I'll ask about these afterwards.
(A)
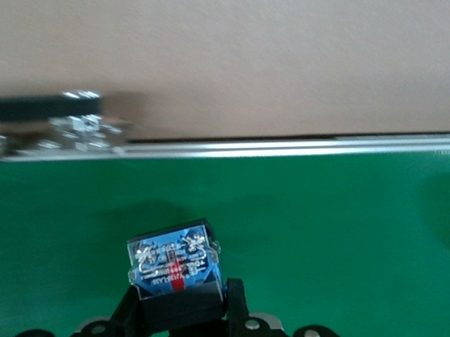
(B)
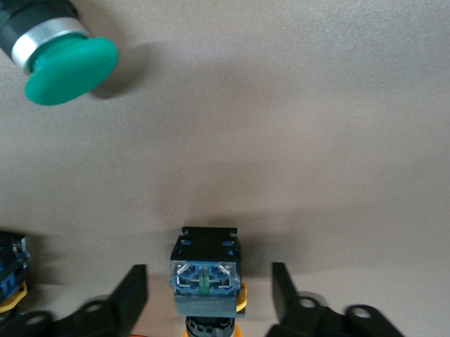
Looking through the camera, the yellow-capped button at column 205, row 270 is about fourteen centimetres away.
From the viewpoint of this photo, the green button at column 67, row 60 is ten centimetres away.
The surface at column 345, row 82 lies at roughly twelve centimetres from the camera.
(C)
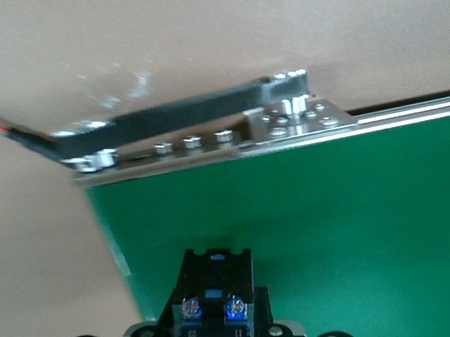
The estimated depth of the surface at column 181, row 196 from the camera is sixteen centimetres.
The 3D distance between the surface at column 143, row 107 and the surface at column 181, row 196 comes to eight centimetres.
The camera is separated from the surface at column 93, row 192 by sixteen centimetres.
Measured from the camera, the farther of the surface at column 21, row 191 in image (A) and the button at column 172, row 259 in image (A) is the surface at column 21, row 191 in image (A).
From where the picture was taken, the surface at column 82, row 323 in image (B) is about ten centimetres away.
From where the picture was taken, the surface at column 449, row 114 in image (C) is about fourteen centimetres away.
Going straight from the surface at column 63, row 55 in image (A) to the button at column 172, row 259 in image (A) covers fifteen centimetres.
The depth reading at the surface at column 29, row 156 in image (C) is twenty-three centimetres.
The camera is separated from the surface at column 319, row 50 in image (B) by twelve centimetres.
